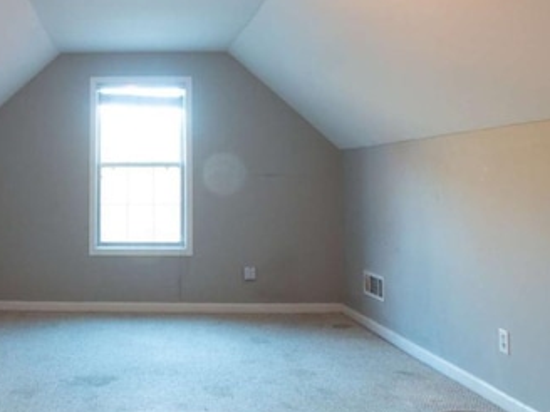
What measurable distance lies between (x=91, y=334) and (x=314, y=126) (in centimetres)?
261

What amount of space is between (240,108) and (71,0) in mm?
1862

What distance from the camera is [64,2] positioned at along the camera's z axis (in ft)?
10.3

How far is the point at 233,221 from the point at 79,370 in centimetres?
199

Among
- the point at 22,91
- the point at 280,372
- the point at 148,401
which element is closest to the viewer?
the point at 148,401

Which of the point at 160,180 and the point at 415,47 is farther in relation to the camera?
the point at 160,180

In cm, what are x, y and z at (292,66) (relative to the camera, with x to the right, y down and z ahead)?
(11, -104, 391)

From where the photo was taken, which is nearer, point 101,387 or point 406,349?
point 101,387

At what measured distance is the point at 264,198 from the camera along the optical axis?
15.3 feet

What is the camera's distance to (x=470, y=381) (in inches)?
123

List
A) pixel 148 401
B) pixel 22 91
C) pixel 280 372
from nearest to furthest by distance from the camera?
1. pixel 148 401
2. pixel 280 372
3. pixel 22 91

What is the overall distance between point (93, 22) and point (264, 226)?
7.31 ft

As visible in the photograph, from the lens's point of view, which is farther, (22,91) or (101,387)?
(22,91)

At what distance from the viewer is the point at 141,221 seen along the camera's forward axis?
15.1 feet

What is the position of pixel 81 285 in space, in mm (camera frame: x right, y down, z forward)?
(-1730, 710, 4387)

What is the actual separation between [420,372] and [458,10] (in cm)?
214

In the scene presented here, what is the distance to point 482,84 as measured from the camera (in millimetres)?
2639

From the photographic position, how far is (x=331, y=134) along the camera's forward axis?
4.65 meters

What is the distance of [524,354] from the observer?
9.02 ft

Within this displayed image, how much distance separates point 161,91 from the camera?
4.57m

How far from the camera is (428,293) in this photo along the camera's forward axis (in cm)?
355

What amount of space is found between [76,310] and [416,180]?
2.96 m

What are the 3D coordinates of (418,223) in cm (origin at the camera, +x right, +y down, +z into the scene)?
(93, 12, 365)
